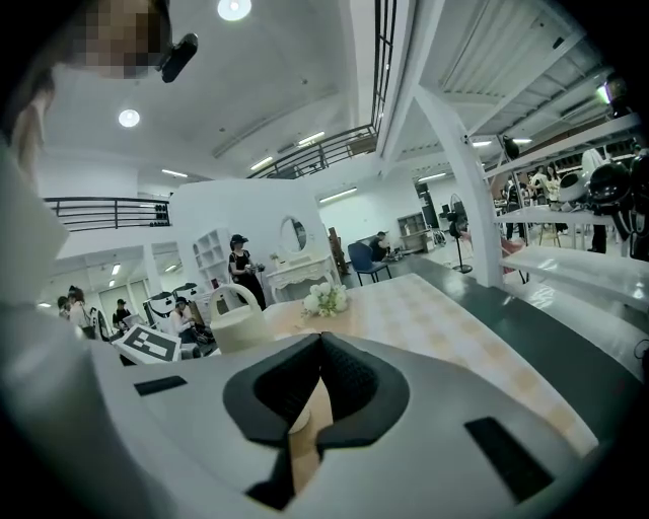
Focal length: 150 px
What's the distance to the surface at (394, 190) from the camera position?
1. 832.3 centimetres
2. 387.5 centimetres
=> 2
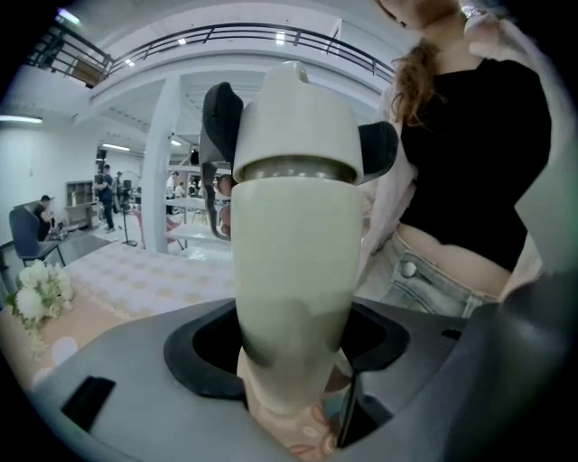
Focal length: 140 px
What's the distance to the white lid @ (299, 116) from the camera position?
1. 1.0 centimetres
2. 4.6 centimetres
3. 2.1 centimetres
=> 2
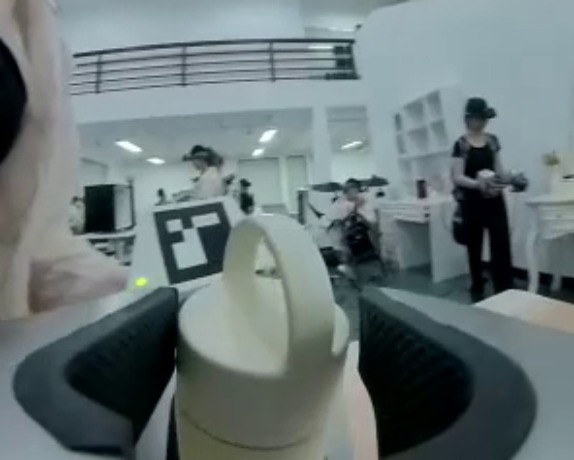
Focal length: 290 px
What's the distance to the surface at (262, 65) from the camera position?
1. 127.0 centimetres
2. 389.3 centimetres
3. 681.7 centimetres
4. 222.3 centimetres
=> 2
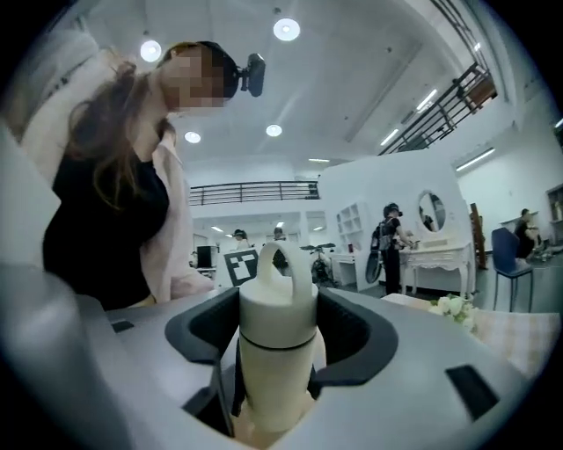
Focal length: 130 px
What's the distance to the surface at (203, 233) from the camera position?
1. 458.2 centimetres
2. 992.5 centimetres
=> 1
